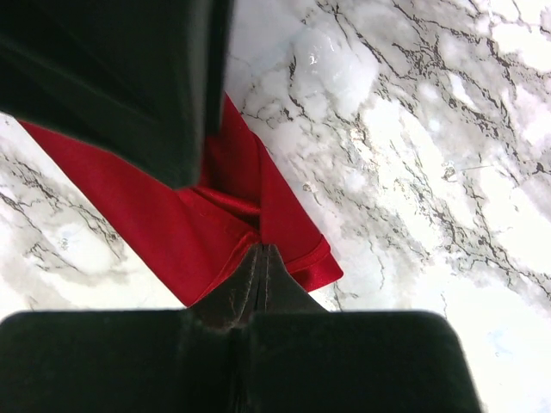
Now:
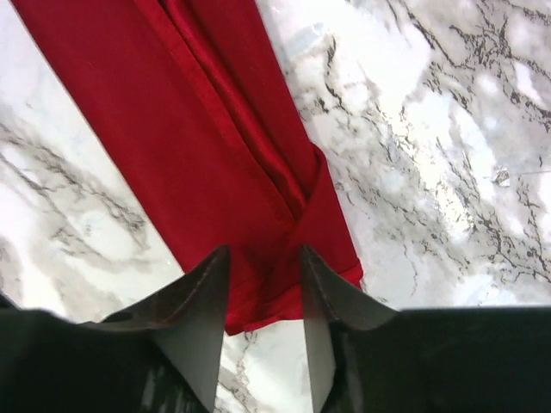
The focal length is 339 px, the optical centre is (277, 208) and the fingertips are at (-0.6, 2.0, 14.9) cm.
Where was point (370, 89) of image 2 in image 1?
[329, 99]
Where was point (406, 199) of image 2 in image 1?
[368, 197]
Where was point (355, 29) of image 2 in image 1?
[312, 47]
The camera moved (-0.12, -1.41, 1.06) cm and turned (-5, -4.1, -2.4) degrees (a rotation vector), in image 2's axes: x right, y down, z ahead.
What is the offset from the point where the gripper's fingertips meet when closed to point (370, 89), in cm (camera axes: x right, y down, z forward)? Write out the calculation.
In image 1: (329, 99)
Lens distortion: small
With the camera's turn undone = (329, 99) rotated by (5, 4.1, 2.4) degrees = (362, 66)
Parallax in y = 66 − 89 = -23 px
Pixels from centre = 66 − 208 = -142 px
Depth = (focal length × move down − pixels from centre × move ahead) / parallax = (339 × (-1.41) − (-142) × 1.06) / (-23) = (-477.99 − (-150.52)) / (-23) = -327.47 / (-23) = 14.2 cm
Right of the camera = (x − centre x) × depth / focal length = (370 − 277) × 14.2 / 339 = 3.9 cm
Down from the camera = (y − centre y) × depth / focal length = (89 − 208) × 14.2 / 339 = -5.0 cm
Offset = (right, down, depth) − fingertips = (3.9, -5.0, 14.2) − (-0.6, 2.0, 14.9) = (4.5, -7.0, -0.7) cm
Would closing now pinch that exact spot? no
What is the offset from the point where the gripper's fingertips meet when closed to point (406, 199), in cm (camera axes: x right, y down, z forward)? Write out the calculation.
In image 1: (368, 197)
Lens distortion: small
With the camera's turn undone = (368, 197) rotated by (5, 4.1, 2.4) degrees = (396, 171)
Parallax in y = 171 − 199 = -28 px
Pixels from centre = 171 − 208 = -37 px
Depth = (focal length × move down − pixels from centre × move ahead) / parallax = (339 × (-1.41) − (-37) × 1.06) / (-28) = (-477.99 − (-39.22)) / (-28) = -438.77 / (-28) = 15.7 cm
Right of the camera = (x − centre x) × depth / focal length = (406 − 277) × 15.7 / 339 = 6.0 cm
Down from the camera = (y − centre y) × depth / focal length = (199 − 208) × 15.7 / 339 = -0.4 cm
Offset = (right, down, depth) − fingertips = (6.0, -0.4, 15.7) − (-0.6, 2.0, 14.9) = (6.6, -2.4, 0.8) cm
Would closing now pinch that exact spot? no
